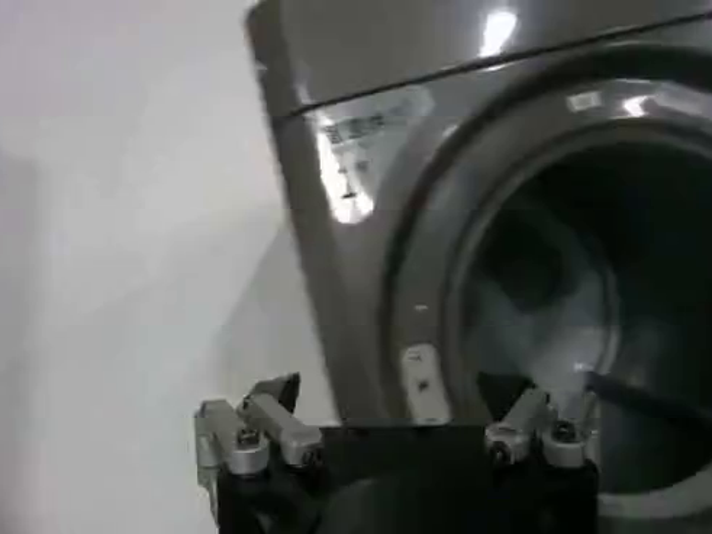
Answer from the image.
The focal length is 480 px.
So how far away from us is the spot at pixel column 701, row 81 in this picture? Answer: Roughly 48.0 cm
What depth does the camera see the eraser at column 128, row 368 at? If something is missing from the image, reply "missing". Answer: missing
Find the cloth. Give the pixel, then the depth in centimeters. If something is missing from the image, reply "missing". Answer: missing
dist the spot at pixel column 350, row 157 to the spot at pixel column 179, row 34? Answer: Roughly 26.2 cm
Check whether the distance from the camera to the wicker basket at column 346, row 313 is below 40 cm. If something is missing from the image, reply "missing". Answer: missing
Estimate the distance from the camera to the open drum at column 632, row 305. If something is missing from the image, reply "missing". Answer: Roughly 53.2 cm
